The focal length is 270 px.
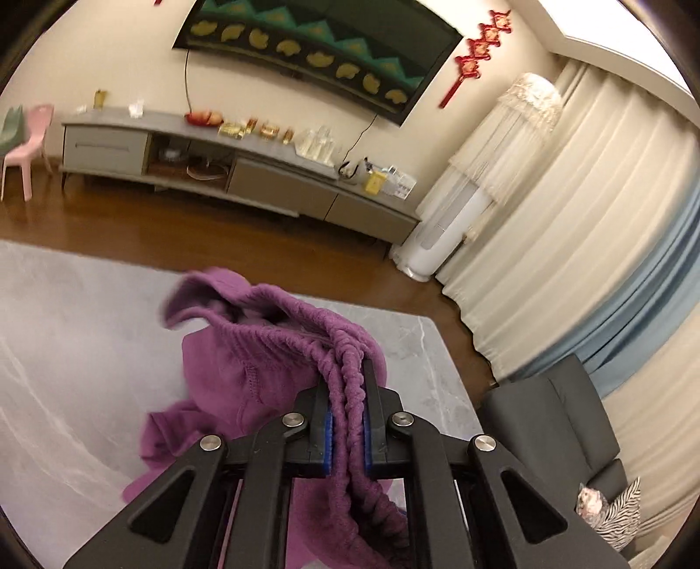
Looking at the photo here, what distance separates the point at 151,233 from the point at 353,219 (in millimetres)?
1122

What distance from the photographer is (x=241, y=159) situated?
1.128m

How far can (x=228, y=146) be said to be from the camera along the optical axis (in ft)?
3.485

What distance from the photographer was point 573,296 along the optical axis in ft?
3.711

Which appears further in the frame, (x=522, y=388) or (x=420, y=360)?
(x=522, y=388)

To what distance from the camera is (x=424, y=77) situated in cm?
111.7

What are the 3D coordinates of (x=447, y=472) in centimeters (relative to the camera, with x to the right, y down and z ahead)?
(2.6, 4.4, 5.4)

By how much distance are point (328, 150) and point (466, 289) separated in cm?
132.1

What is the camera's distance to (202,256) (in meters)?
1.123

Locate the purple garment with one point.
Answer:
(271, 350)

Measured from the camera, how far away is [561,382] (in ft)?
3.559

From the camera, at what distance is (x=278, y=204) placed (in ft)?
4.471

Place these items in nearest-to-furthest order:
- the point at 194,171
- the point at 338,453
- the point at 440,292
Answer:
the point at 338,453, the point at 194,171, the point at 440,292

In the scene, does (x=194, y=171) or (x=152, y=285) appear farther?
(x=194, y=171)

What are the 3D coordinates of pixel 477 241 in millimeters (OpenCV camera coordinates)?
(930, -401, 1714)

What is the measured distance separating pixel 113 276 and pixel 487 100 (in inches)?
85.16

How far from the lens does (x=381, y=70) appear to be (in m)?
1.070

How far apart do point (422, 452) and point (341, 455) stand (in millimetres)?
28

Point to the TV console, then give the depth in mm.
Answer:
(245,171), 1176 mm
